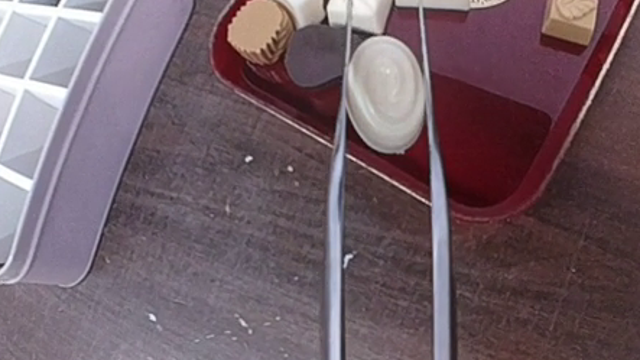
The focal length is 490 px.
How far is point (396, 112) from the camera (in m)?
0.14
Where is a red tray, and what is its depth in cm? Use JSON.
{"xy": [513, 88], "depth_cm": 21.0}
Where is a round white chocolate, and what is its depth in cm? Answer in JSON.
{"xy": [385, 88], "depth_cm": 14.3}
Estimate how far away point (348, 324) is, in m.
0.21
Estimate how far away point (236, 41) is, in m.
0.21
